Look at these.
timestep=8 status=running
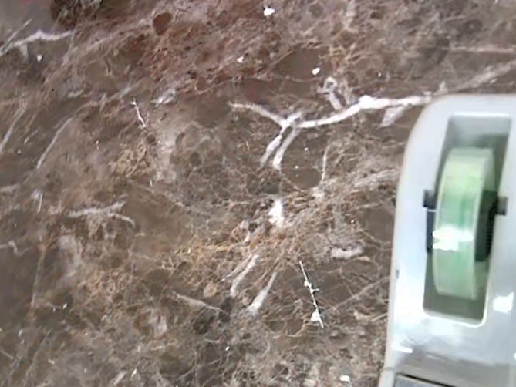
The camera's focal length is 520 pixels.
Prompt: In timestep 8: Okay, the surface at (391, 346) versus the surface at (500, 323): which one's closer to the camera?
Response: The surface at (500, 323).

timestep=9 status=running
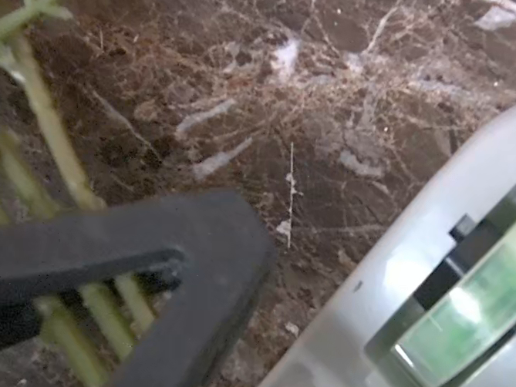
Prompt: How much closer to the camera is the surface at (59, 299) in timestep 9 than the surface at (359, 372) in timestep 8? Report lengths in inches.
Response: 5.0 in.

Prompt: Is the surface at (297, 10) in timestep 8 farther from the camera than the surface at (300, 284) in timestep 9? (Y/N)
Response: Y.

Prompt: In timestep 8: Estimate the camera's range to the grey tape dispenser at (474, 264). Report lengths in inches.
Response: 6.4 in.

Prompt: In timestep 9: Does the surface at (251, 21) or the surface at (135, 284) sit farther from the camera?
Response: The surface at (251, 21).

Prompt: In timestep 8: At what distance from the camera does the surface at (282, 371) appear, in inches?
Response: 9.5 in.

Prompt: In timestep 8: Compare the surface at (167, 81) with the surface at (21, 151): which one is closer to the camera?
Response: The surface at (167, 81).

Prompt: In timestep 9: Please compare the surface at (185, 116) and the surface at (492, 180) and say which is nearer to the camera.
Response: The surface at (492, 180).

